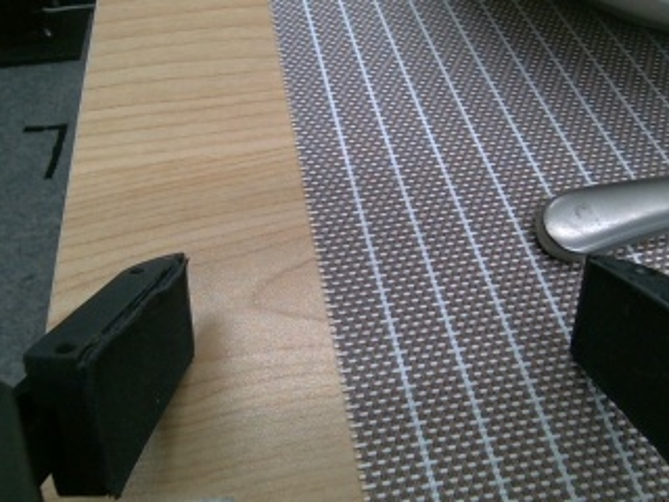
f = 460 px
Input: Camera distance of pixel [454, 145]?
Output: 12.9 cm.
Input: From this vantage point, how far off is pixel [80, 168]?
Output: 12.8 cm.
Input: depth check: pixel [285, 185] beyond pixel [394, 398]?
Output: Yep.
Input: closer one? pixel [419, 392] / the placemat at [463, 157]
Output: Pixel [419, 392].
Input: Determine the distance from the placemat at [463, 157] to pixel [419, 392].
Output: 6.7 cm.
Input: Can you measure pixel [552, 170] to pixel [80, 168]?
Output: 13.2 cm.
